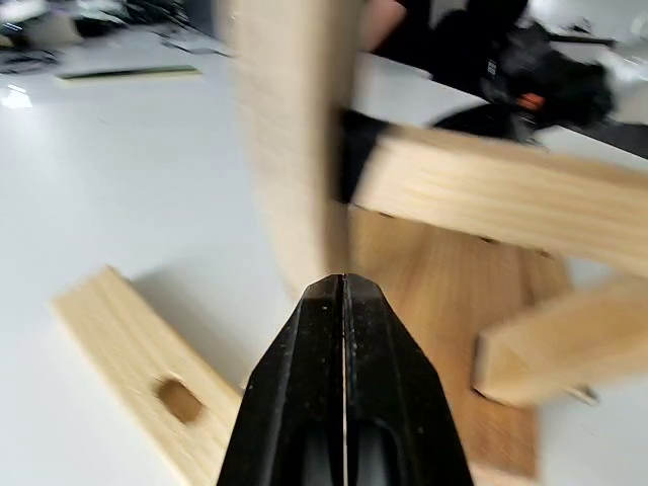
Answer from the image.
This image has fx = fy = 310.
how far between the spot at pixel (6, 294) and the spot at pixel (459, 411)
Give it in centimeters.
Close to 26.8 cm.
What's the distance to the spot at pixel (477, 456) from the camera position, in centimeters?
13.5 cm, roughly.
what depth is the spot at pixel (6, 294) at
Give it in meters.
About 0.185 m from the camera.
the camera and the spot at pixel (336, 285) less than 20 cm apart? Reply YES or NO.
YES.
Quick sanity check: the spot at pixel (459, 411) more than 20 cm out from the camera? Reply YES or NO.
NO.
